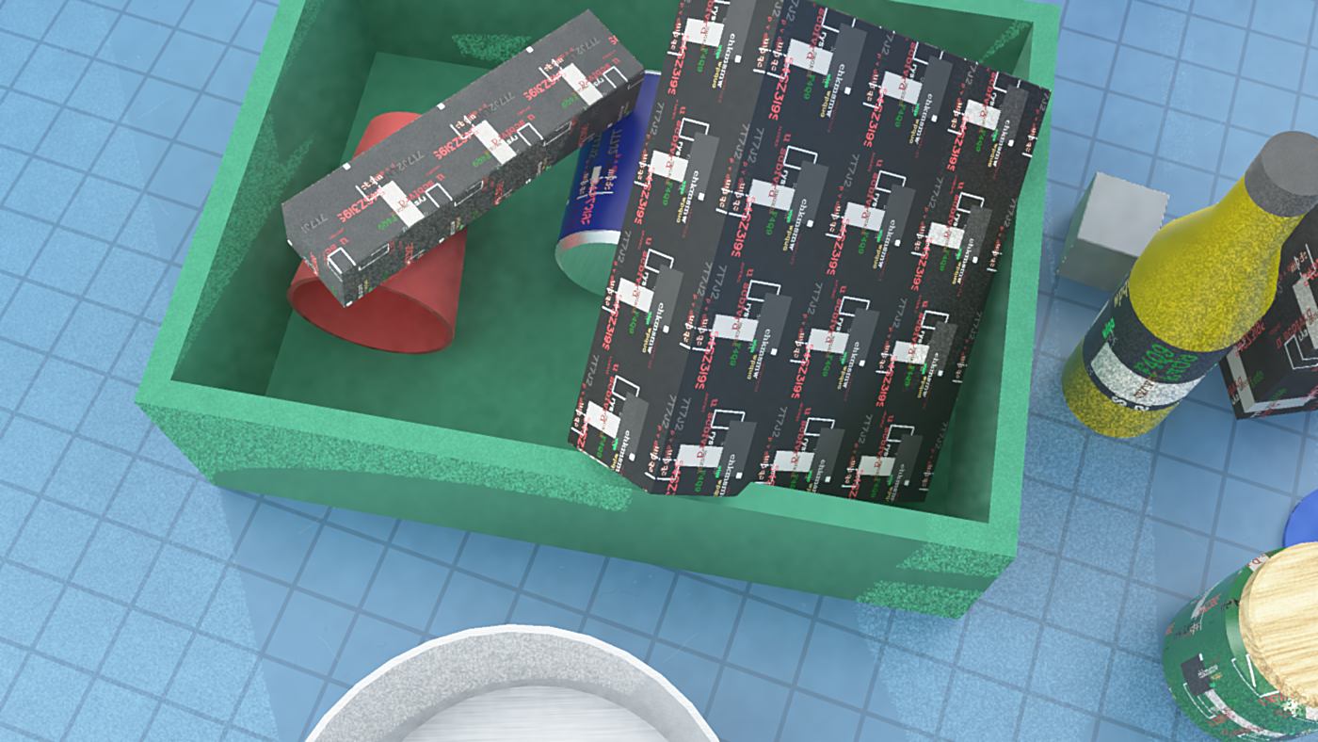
Out of the block at (1110, 231) and the bottle at (1191, 295), which one is the farther away?
a: the block b: the bottle
a

Find the depth of the box at (461, 157).
a: 44.5 centimeters b: 65.0 centimeters c: 95.0 centimeters d: 138.9 centimeters
b

the depth at the spot at (812, 260)?
a: 57.6 centimeters b: 247.7 centimeters c: 152.3 centimeters d: 93.7 centimeters
a

Report the point-to-point distance between the box at (461, 157) and the block at (1110, 231).
a: 35.3 centimeters b: 61.4 centimeters
a

Which is the closer of the two, the spot at (614, 627) or the spot at (1167, 16)?
a: the spot at (614, 627) b: the spot at (1167, 16)
a

The bottle at (1191, 295) is how far from the spot at (607, 268)?
a: 7.8 centimeters b: 15.2 centimeters c: 29.4 centimeters d: 4.0 centimeters
c

Is the spot at (425, 147) more distant from the camera than 30 centimeters?
a: Yes b: No
a

What is the range offset of the spot at (607, 268) behind the spot at (614, 483)?
a: 6.0 centimeters b: 12.9 centimeters
b

